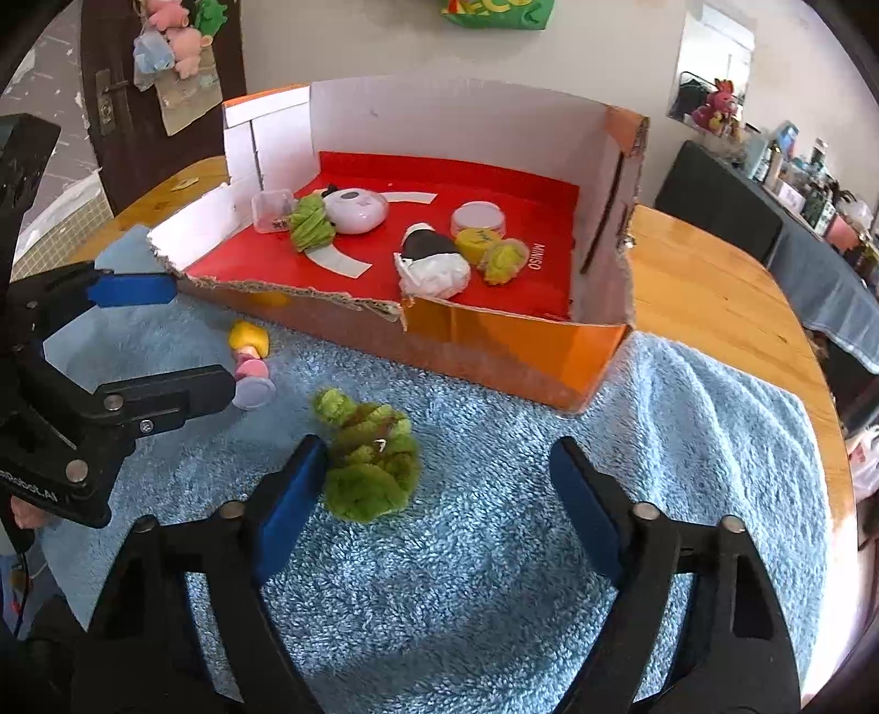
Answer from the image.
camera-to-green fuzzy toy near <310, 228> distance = 0.20 m
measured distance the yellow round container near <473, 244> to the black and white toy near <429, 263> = 0.05 m
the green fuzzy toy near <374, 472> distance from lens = 0.10 m
